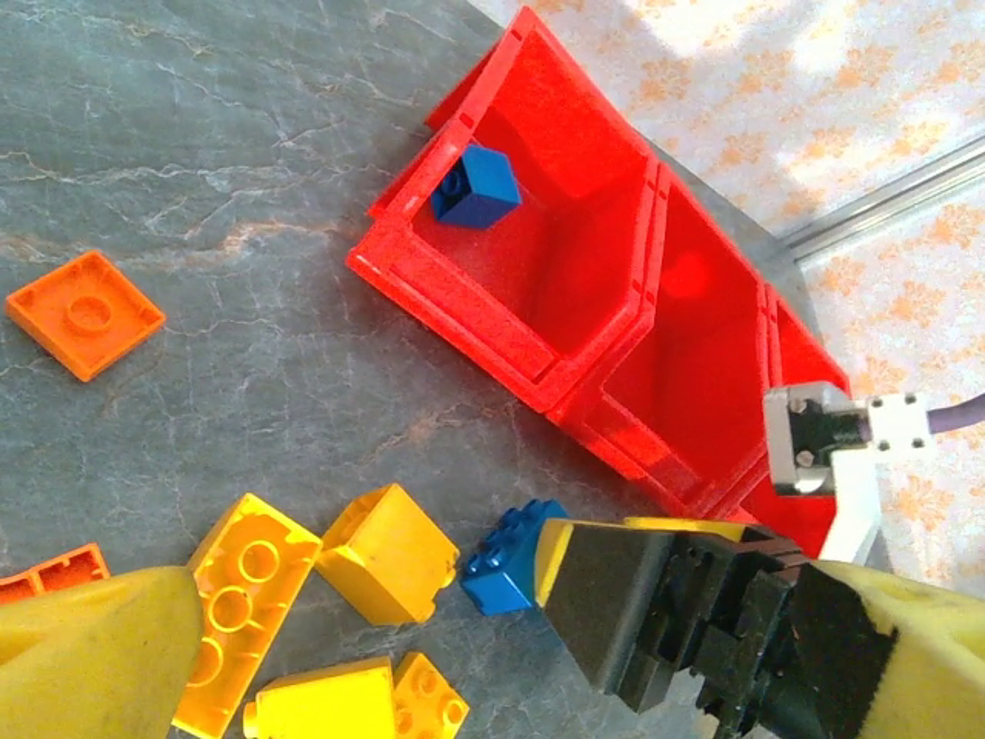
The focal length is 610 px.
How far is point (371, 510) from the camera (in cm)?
21.4
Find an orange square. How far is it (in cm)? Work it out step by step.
Pixel: (83, 311)
Opposite edges: (46, 275), (125, 353)
Apparent size = √((125 - 46)² + (353 - 275)²) = 111 px
Physical size ≈ 3.3 cm
Depth = focal length × physical size / apparent size = 610 × 3.3 / 111 = 18.1 cm
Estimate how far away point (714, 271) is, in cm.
41.2
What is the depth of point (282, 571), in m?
0.20
